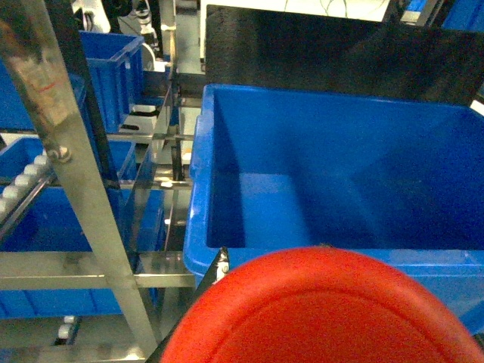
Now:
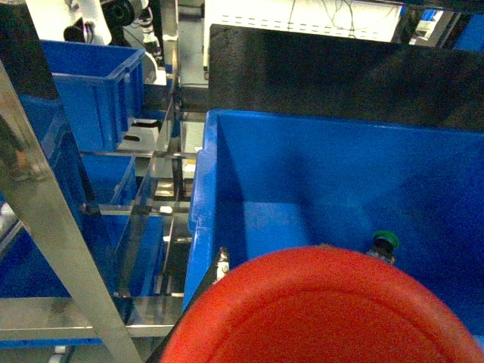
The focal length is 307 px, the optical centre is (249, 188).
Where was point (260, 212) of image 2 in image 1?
[255, 183]
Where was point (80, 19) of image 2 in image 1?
[80, 9]
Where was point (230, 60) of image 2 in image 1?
[225, 37]
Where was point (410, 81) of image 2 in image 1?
[391, 56]
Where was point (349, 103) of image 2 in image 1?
[335, 77]
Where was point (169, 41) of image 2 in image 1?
[167, 31]
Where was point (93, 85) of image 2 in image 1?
[97, 66]
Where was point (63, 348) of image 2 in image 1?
[72, 318]
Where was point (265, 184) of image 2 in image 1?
[259, 156]
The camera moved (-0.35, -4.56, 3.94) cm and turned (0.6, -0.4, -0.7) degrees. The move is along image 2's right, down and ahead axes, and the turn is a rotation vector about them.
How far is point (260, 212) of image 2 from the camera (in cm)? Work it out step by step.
Match in image 1: (255, 183)
Lens distortion: small
With the camera's turn undone = (255, 183) rotated by (-0.6, 0.4, 0.7) degrees = (257, 186)
Parallax in y = 186 - 212 = -26 px
Pixels from centre = 186 - 188 = -2 px
Depth = (focal length * move down - pixels from centre * move ahead) / parallax = (307 * (-4.56) - (-2) * 3.94) / (-26) = (-1399.92 - (-7.88)) / (-26) = -1392.04 / (-26) = 53.5 cm
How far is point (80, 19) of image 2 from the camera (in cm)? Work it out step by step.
Match in image 1: (80, 9)
Lens distortion: small
With the camera's turn undone = (80, 9) rotated by (-0.6, 0.4, 0.7) degrees = (86, 12)
Parallax in y = 12 - 19 = -7 px, too small to triangulate
Depth by eye ≈ 106.9 cm
